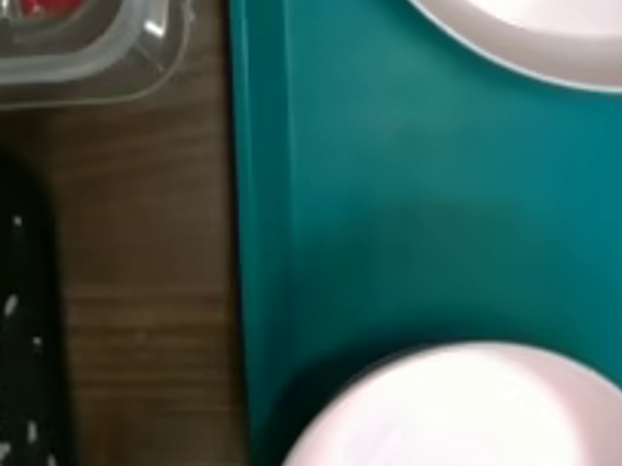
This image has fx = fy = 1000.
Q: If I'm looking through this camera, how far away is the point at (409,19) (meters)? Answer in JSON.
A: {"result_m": 0.303}
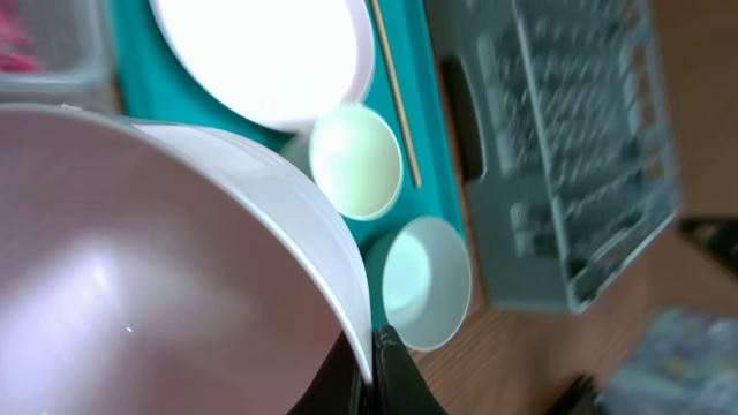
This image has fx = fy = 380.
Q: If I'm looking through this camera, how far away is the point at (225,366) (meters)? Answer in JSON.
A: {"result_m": 0.134}
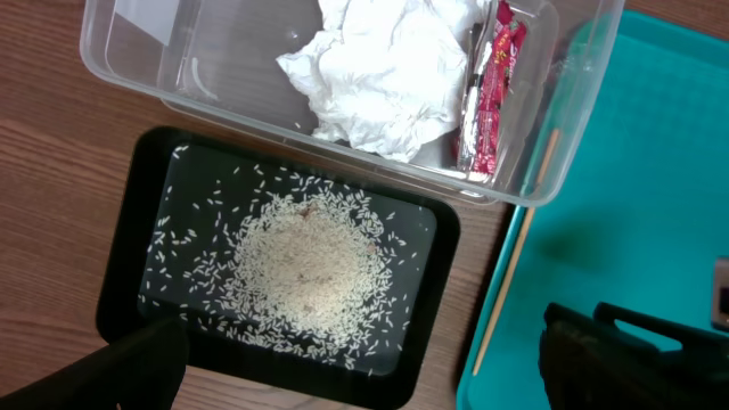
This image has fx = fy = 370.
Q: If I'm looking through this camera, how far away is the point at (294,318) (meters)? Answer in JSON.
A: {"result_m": 0.340}
